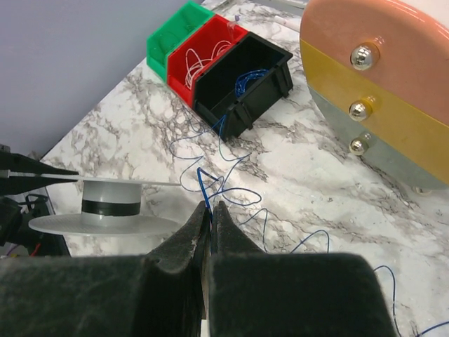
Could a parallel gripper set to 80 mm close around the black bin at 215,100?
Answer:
no
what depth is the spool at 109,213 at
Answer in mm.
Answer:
approx. 374 mm
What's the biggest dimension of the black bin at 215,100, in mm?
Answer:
approx. 189 mm
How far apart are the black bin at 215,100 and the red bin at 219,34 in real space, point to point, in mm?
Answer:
approx. 160 mm
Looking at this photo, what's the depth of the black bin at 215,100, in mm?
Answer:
approx. 564 mm
